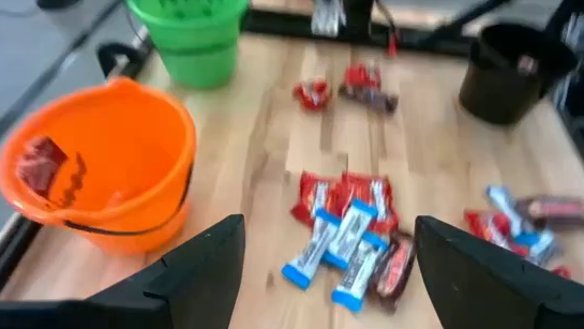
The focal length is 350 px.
Which sits further from the lens, the spot at pixel (103,100) or the spot at pixel (519,262)? -> The spot at pixel (103,100)
How far away from the viewer does the spot at pixel (372,175) sit? Measure in inches. -> 19.2 inches
What distance separates the spot at pixel (476,40) from the camera? Measure in inches. -> 20.2 inches
Distance between the spot at pixel (476,40) and the spot at pixel (103,100) please
Measure in inches. -> 20.1 inches
I'm trying to figure out if the spot at pixel (573,53) or the spot at pixel (581,110) is closer to the camera. Which? -> The spot at pixel (573,53)
depth from camera for the spot at pixel (267,79)
Measure in inches. -> 23.9 inches
Estimate the true distance between the spot at pixel (519,262) and the spot at pixel (581,110). Measure in inches. -> 34.1 inches
Tell me the distance between the spot at pixel (267,79) and the spot at pixel (372,175). Measure in inches. -> 10.0 inches
